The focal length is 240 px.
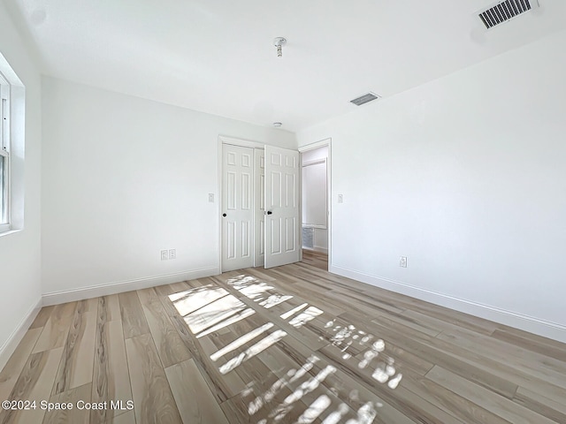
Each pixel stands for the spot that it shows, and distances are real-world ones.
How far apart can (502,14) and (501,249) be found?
1.95 metres

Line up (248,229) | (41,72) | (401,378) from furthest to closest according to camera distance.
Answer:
1. (248,229)
2. (41,72)
3. (401,378)

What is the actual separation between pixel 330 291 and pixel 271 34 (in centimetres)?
282

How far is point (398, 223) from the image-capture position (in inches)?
122

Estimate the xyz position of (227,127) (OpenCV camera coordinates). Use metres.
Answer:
(-0.90, -1.37, 3.92)

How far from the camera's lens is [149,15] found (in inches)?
71.4

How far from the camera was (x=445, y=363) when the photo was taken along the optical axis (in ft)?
5.60

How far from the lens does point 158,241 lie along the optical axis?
331 centimetres

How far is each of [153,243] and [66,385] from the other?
1.96m

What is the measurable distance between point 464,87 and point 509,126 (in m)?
0.61

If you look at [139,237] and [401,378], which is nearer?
[401,378]

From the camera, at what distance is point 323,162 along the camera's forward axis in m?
6.14

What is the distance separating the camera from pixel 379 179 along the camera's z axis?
331cm

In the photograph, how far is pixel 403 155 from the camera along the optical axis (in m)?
3.04

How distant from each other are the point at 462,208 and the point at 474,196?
157 mm

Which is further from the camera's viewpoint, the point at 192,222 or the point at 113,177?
the point at 192,222

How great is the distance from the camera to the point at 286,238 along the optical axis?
4.54 metres

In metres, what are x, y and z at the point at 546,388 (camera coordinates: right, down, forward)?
(1.61, 1.08, 1.48)

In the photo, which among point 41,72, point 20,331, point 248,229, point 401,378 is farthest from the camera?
point 248,229

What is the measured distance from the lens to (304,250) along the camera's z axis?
6246mm

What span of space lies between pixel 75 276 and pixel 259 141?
3.19 m

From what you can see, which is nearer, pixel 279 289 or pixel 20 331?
pixel 20 331

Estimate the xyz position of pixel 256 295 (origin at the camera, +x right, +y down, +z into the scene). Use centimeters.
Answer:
(-32, 102, 296)
